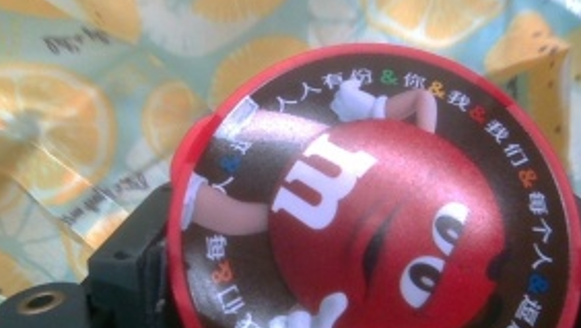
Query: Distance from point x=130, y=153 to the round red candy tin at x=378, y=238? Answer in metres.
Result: About 0.111 metres, straight-line.
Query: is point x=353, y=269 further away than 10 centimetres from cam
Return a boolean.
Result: False
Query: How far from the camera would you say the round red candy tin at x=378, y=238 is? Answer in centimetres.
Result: The depth is 7.0 centimetres.
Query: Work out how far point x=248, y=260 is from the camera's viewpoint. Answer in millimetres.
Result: That's 71 millimetres.
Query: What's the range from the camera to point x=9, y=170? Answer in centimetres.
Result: Close to 15.0 centimetres.
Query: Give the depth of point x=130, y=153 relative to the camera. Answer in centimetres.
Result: Roughly 15.6 centimetres from the viewpoint.
